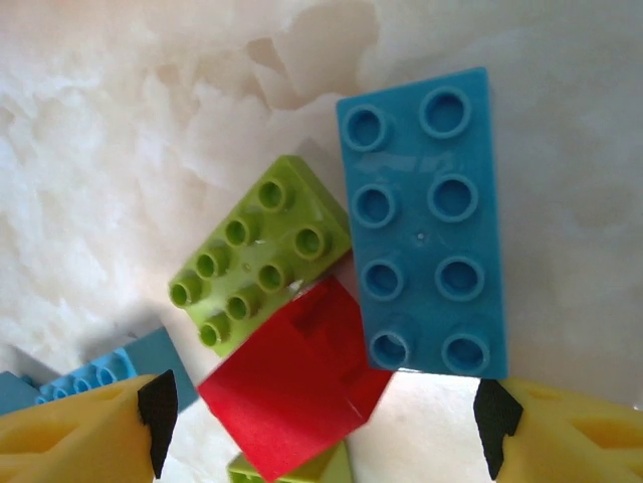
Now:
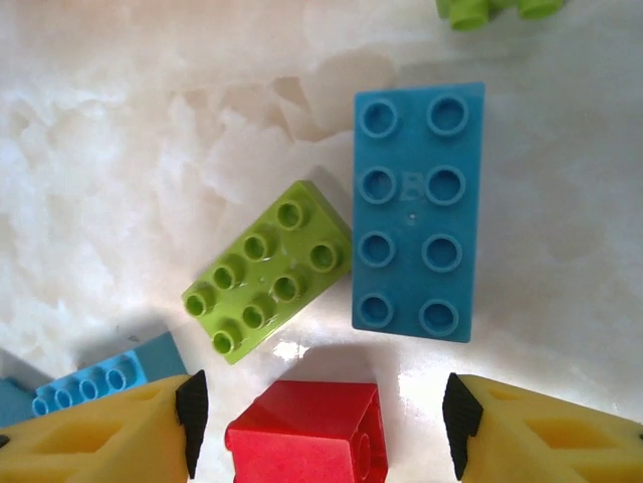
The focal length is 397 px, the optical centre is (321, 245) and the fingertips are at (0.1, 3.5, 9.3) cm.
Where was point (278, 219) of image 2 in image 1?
[260, 201]
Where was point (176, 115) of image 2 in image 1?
[150, 94]
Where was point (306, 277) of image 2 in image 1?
[293, 264]
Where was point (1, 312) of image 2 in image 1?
[10, 311]
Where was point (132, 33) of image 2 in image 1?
[100, 10]
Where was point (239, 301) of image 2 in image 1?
[224, 290]
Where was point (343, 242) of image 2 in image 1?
[333, 226]
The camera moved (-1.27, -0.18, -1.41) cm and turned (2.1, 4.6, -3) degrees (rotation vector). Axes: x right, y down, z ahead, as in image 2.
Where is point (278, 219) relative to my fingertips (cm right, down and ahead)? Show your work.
Match in image 1: (260, 201)
Lens distortion: small
Without the rotation = (260, 201) rotated by (-2.1, -4.6, 3) degrees = (229, 211)
Parallax in x = 229 − 278 = -49 px
Pixels from centre = 229 − 321 = -92 px
Depth = (focal length × move right − pixels from centre × move ahead) ÷ parallax = (397 × (-1.27) − (-92) × (-1.41)) ÷ (-49) = (-504.19 − 129.72) ÷ (-49) = -633.91 ÷ (-49) = 12.9 cm
Right of the camera = (x − centre x) × depth ÷ focal length = (278 − 321) × 12.9 ÷ 397 = -1.4 cm
Down from the camera = (y − centre y) × depth ÷ focal length = (219 − 245) × 12.9 ÷ 397 = -0.8 cm
Offset = (right, down, depth) − fingertips = (-1.4, -0.8, 12.9) − (0.1, 3.5, 9.3) = (-1.5, -4.3, 3.6) cm
Between the fingers? no
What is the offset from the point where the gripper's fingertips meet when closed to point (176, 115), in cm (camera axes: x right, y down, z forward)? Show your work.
Match in image 1: (150, 94)
Lens distortion: small
Without the rotation = (150, 94) rotated by (-2.1, -4.6, 3) degrees = (122, 95)
Parallax in x = 122 − 176 = -54 px
Pixels from centre = 122 − 321 = -199 px
Depth = (focal length × move right − pixels from centre × move ahead) ÷ parallax = (397 × (-1.27) − (-199) × (-1.41)) ÷ (-54) = (-504.19 − 280.59) ÷ (-54) = -784.78 ÷ (-54) = 14.5 cm
Right of the camera = (x − centre x) × depth ÷ focal length = (176 − 321) × 14.5 ÷ 397 = -5.3 cm
Down from the camera = (y − centre y) × depth ÷ focal length = (115 − 245) × 14.5 ÷ 397 = -4.7 cm
Offset = (right, down, depth) − fingertips = (-5.3, -4.7, 14.5) − (0.1, 3.5, 9.3) = (-5.4, -8.2, 5.2) cm
Between the fingers? no
